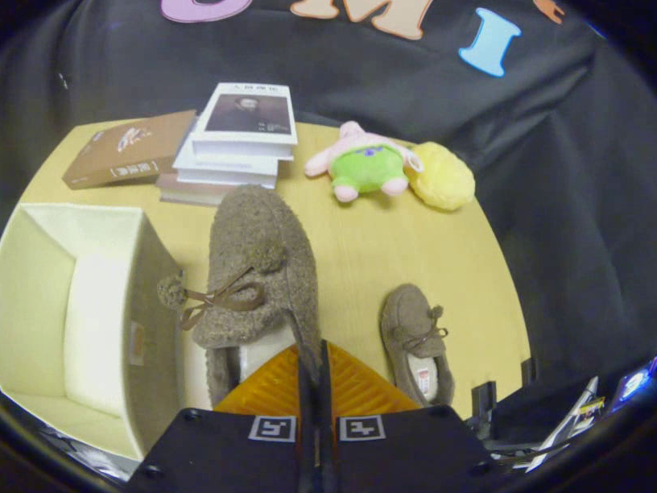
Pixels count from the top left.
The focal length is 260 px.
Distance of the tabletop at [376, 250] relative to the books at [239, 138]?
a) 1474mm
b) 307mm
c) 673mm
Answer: b
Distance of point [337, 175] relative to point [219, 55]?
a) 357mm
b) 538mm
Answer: b
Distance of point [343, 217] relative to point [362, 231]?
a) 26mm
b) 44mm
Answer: b
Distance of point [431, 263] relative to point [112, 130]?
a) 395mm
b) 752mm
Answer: b
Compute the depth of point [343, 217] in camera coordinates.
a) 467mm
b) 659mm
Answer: a
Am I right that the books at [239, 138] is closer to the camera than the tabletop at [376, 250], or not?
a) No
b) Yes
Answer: b
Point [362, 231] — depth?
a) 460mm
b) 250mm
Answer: a
